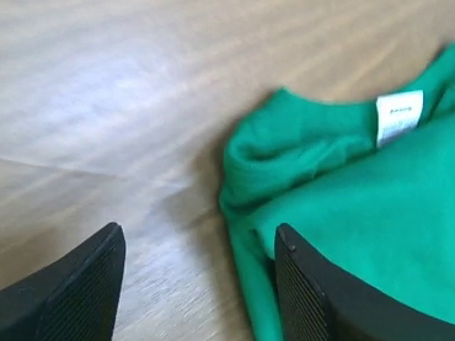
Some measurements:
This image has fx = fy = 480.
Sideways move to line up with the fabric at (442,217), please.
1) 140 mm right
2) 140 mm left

1)

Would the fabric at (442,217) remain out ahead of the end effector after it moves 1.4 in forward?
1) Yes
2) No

1)

